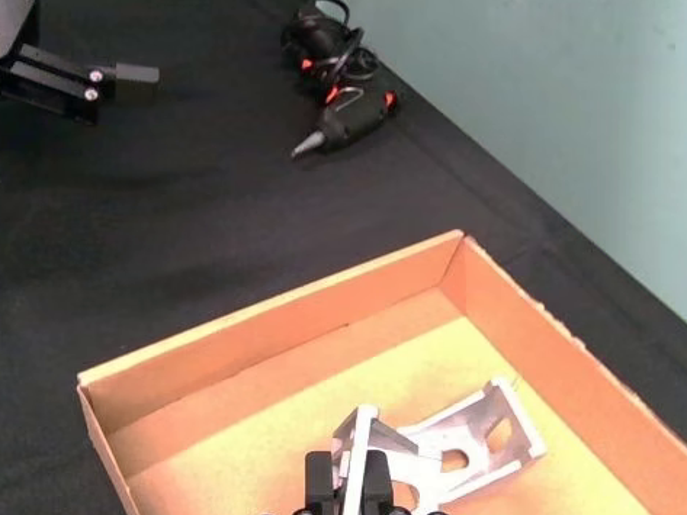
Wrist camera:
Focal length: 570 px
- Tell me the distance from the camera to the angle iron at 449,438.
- 10.0 in
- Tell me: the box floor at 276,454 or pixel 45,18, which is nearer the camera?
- the box floor at 276,454
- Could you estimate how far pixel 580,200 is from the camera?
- 27.8 in
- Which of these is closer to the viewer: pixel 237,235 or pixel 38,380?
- pixel 38,380
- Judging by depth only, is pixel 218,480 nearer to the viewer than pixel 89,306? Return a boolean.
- true
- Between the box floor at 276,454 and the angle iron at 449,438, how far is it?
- 3.0 in
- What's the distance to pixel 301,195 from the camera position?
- 14.2 in
